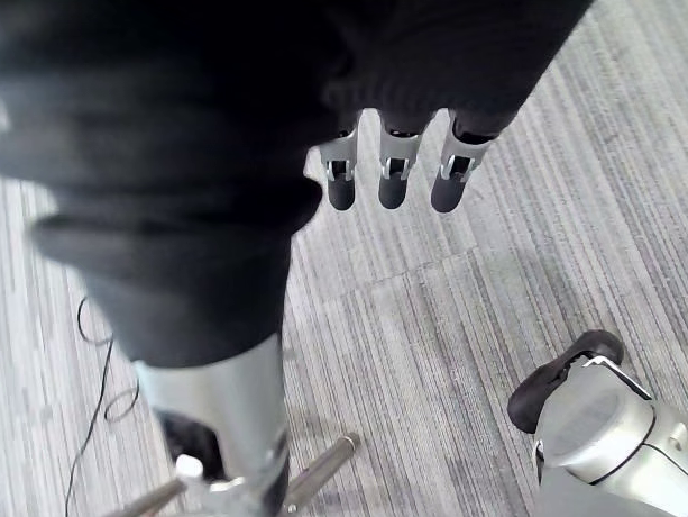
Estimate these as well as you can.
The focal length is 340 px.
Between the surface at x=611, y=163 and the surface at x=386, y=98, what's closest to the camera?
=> surface at x=386, y=98
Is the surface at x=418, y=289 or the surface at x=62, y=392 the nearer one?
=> surface at x=418, y=289
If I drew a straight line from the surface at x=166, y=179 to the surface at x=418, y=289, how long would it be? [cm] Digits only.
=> 58.3
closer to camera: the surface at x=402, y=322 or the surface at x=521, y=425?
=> surface at x=521, y=425
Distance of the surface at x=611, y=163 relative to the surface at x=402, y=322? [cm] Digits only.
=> 39.9
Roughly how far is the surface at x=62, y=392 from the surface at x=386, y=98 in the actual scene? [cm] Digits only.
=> 131.0
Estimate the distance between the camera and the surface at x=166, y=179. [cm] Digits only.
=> 5.2
